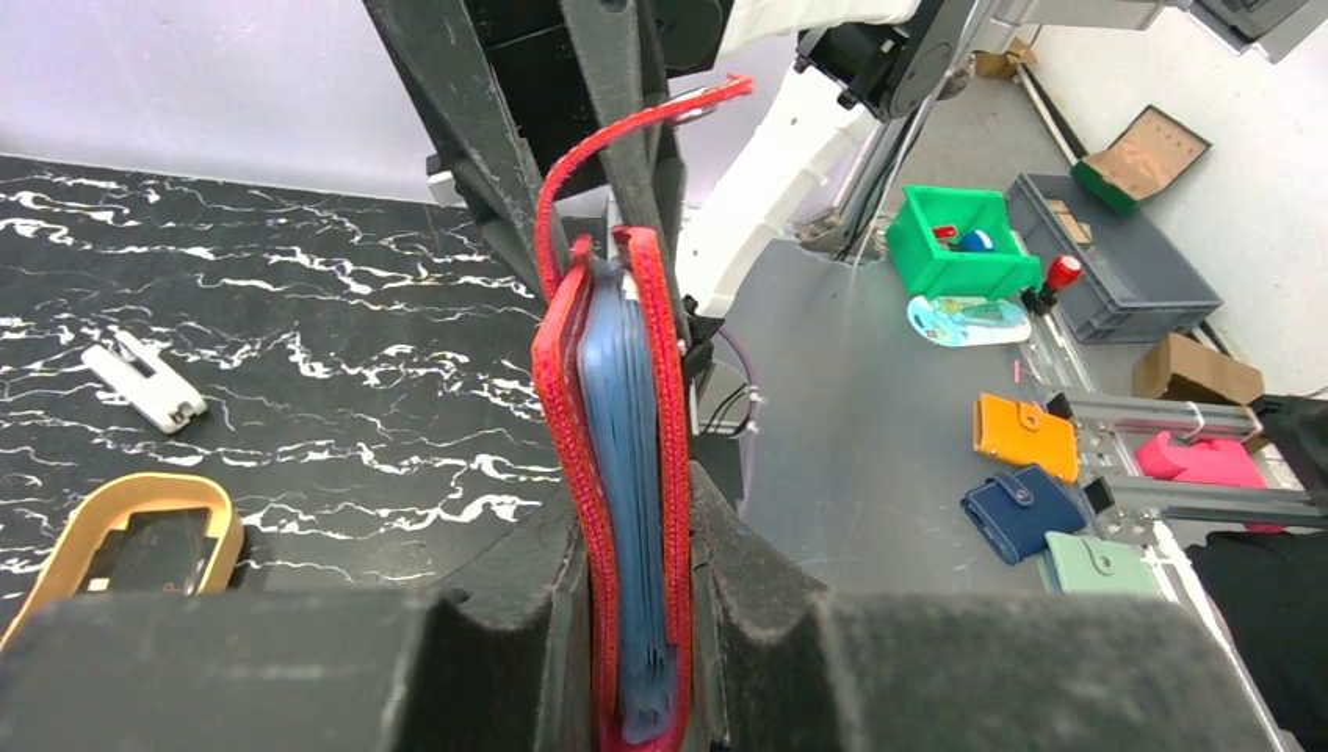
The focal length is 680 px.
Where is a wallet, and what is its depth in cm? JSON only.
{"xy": [1026, 437], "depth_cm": 71.7}
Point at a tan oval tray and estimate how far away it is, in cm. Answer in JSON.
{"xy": [149, 492], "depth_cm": 50.2}
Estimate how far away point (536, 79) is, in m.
0.172
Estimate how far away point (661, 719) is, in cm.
10.2
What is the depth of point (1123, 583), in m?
0.638
